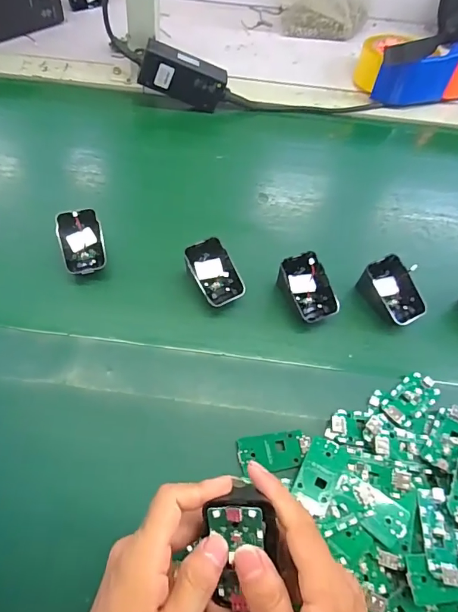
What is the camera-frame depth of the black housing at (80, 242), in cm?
44.5
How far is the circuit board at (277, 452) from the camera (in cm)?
35.9
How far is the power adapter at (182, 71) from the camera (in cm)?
56.4
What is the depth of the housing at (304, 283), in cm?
43.1
